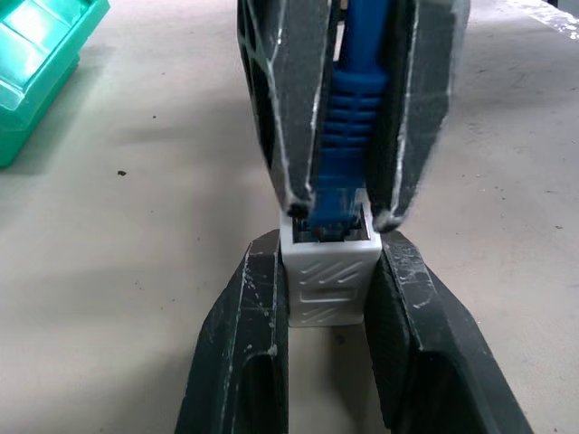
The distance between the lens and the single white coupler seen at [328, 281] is 0.078 m.
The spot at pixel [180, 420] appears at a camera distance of 0.052 m.
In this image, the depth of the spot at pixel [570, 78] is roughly 0.159 m.
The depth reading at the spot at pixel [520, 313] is 0.088 m.
